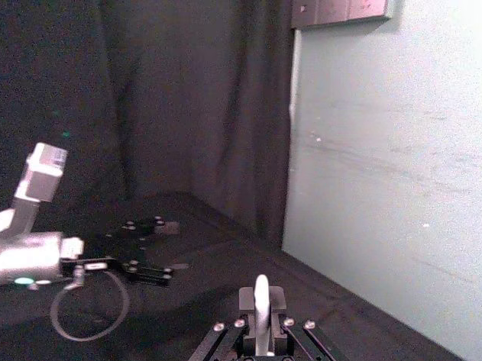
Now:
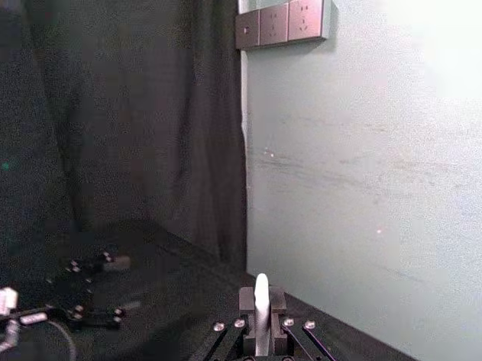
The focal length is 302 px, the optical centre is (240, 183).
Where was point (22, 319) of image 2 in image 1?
[86, 266]
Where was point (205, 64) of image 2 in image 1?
[258, 42]
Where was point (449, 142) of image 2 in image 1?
out of view
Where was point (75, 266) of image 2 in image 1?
[131, 225]
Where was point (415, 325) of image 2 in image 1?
[454, 325]
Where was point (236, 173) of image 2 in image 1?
[280, 155]
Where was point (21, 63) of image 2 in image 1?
[89, 35]
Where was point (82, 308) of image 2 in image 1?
[136, 263]
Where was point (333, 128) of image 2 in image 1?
[387, 114]
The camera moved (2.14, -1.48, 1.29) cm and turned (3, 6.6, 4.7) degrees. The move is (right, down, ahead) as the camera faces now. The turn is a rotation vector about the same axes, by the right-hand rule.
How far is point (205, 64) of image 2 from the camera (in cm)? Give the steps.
In image 1: (258, 42)
Lens distortion: small
With the camera's turn undone = (258, 42) rotated by (-3, -6.6, -4.7) degrees = (212, 61)
Disparity in x = 212 − 205 = 7 px, too small to triangulate
Depth by eye ≈ 85.0 cm
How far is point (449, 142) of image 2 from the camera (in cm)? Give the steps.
In image 1: out of view, so can't triangulate
Depth by eye ≈ 58.7 cm
